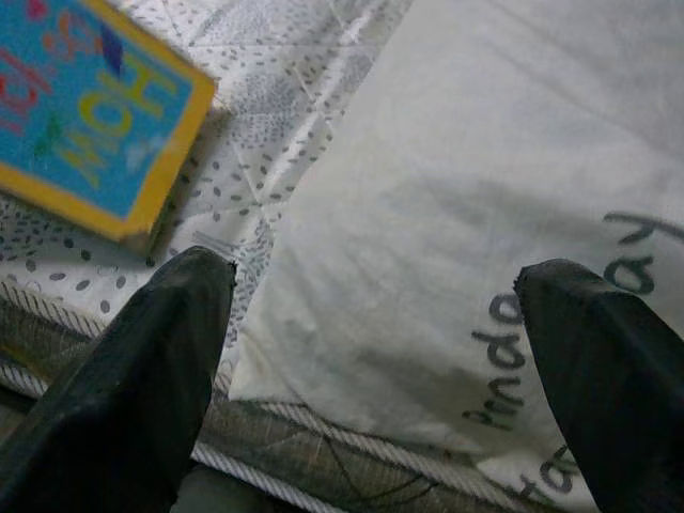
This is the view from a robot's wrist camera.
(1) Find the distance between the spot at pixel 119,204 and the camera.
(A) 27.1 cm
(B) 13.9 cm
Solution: A
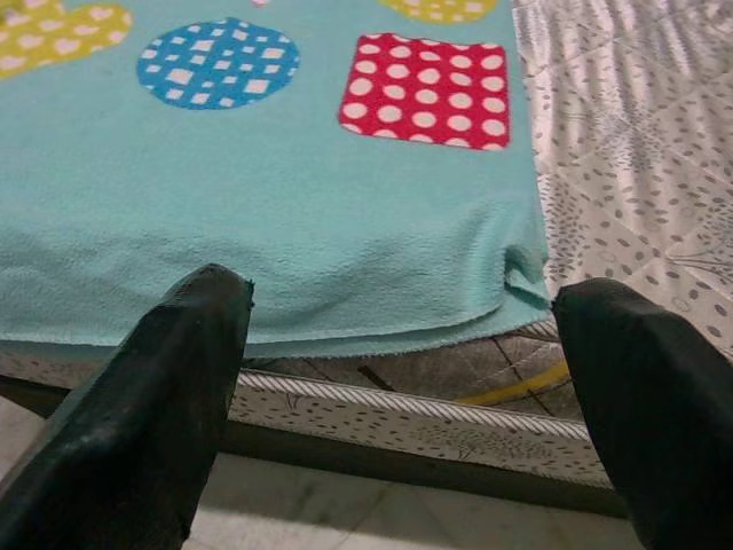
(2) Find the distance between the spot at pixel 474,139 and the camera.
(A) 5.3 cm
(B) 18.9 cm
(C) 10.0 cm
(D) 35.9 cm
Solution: D
